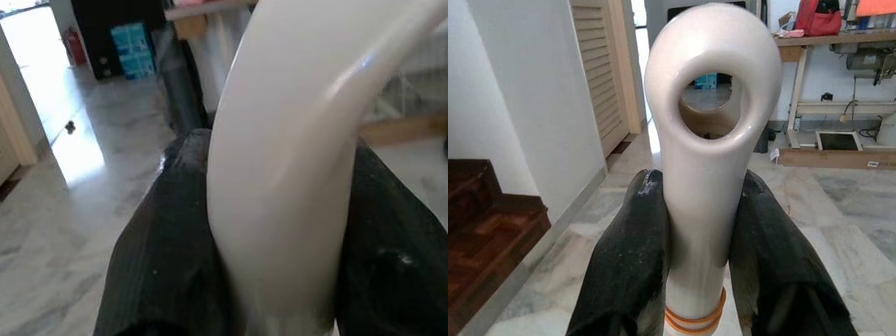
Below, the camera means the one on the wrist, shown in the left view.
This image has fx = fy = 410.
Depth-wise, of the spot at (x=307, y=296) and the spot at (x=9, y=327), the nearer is the spot at (x=307, y=296).
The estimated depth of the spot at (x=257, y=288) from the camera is 65 mm.
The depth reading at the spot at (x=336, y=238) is 66 mm.
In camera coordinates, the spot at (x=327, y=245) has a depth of 65 mm.
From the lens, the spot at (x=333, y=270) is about 68 mm away.
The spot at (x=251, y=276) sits 64 mm from the camera.
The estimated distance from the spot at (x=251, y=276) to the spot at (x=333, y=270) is 14 mm.
